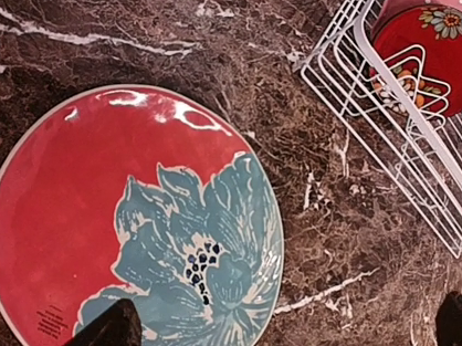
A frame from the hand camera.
[request] In this picture, the floral plate at x=132, y=195 is left of the gripper or right?
(A) left
(B) right
[reply] A
[request] How far from the camera would you say the floral plate at x=132, y=195 is?
(A) 11 cm
(B) 24 cm
[reply] B
